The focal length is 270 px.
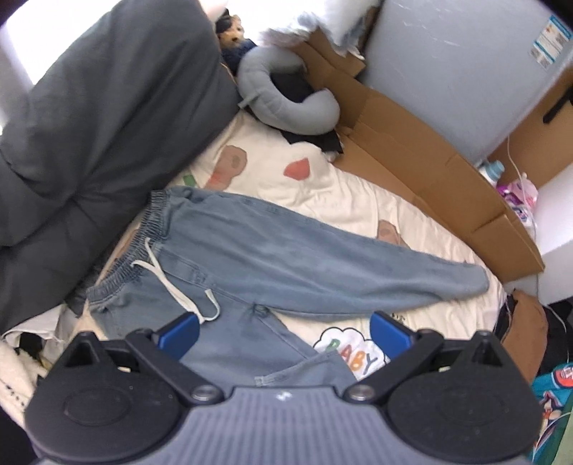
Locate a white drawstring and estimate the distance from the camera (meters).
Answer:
[183, 300], 0.520 meters

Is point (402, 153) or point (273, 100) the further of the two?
point (402, 153)

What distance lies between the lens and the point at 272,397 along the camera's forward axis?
5.7 cm

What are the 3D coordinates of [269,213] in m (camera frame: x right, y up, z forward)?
(-0.031, 0.088, 0.611)

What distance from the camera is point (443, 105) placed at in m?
0.520

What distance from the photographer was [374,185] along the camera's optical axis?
0.710 metres

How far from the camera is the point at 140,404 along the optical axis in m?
0.049

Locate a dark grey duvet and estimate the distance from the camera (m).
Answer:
(90, 143), 0.364 m

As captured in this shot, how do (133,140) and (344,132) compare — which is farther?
(344,132)

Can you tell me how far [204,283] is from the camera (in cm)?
53.7

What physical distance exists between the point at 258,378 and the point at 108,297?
1.183ft

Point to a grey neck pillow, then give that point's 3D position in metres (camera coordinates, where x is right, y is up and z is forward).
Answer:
(287, 97), at (0.009, 0.389, 0.595)

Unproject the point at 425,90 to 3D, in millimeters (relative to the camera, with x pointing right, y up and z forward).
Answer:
(365, 415, 525)

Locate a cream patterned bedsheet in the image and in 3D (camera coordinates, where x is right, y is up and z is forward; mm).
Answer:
[358,200], at (196, 134, 677)

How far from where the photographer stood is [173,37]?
13.81 inches

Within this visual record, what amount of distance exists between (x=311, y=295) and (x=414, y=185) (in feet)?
1.582

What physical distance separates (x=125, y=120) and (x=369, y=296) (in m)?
0.636

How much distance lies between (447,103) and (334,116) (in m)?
0.311

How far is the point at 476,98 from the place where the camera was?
0.438 metres

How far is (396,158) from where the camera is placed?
0.726 metres
